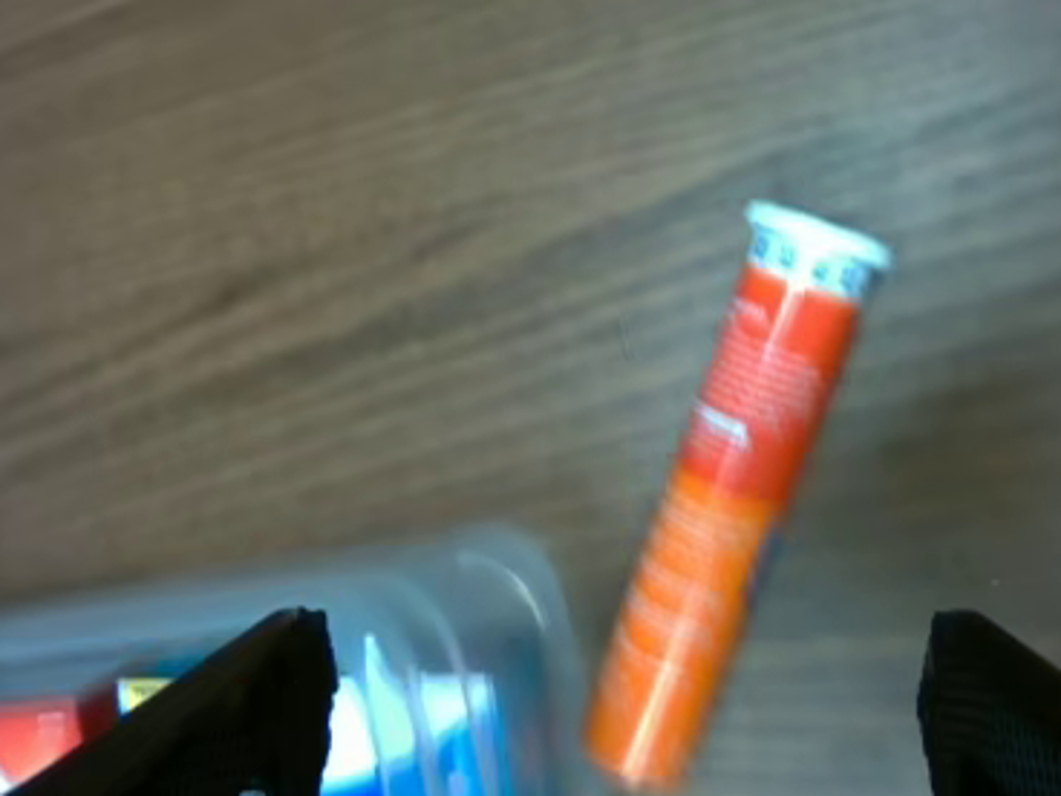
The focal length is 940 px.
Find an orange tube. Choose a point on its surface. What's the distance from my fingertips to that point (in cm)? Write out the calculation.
Where the fingertips would meet: pixel (609, 665), depth ≈ 9.5 cm
Orange tube: pixel (814, 269), depth ≈ 19.7 cm
Ahead = object depth - fingertip depth = 19.7 - 9.5 = 10.2 cm
Right of the fingertips ≈ 4.3 cm
Down from the fingertips ≈ -4.6 cm
Total distance = √(ahead² + right² + down²) = √(10.2² + 4.3² + (-4.6)²) = 12.0 cm
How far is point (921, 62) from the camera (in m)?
0.220
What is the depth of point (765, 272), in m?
0.201
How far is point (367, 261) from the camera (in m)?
0.266
